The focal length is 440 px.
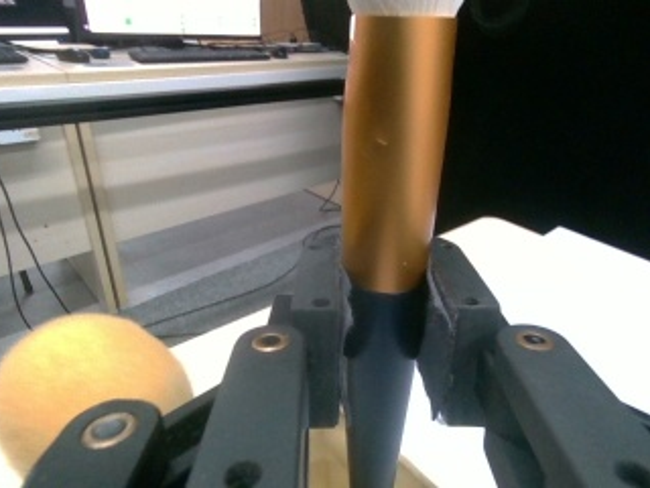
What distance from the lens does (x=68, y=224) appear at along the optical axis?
120.4cm

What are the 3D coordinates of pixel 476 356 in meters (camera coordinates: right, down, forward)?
(0.026, 0.019, 0.075)

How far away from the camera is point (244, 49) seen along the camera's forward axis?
1569 mm

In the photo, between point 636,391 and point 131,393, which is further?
point 636,391

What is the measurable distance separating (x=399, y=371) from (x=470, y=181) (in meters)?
1.307

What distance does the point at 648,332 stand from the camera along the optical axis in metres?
0.390

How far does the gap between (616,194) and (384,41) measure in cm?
107.8

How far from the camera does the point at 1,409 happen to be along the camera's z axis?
98 mm

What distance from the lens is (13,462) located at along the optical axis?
0.319ft

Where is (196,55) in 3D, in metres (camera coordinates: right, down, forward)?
(-0.395, -0.576, 1.355)

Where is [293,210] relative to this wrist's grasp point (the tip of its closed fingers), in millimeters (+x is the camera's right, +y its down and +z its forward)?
(-162, -168, 2011)

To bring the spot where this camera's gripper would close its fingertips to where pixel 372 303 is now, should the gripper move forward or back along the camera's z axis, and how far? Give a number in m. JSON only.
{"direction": "back", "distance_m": 0.025}

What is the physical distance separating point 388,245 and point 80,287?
1636 mm

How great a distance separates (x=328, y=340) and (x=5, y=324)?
62.82 inches

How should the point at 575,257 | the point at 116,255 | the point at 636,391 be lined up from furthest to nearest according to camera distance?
the point at 116,255 > the point at 575,257 > the point at 636,391

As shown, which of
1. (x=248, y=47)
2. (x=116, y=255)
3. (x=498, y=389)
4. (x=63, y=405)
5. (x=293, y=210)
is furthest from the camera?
(x=293, y=210)

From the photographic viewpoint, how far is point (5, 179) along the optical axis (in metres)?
1.062

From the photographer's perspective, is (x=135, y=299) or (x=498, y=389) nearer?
(x=498, y=389)

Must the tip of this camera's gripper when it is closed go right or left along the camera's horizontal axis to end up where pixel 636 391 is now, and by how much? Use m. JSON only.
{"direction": "right", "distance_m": 0.225}

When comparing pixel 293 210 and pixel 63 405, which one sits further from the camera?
pixel 293 210

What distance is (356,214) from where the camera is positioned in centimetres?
8.5

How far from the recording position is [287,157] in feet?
5.420

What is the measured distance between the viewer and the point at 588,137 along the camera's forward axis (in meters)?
0.969

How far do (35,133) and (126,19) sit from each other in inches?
21.94

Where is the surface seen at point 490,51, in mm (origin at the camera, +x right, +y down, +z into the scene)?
(433, -503, 1137)

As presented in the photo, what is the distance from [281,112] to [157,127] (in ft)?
1.463

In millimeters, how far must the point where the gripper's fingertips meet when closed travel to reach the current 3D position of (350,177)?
37
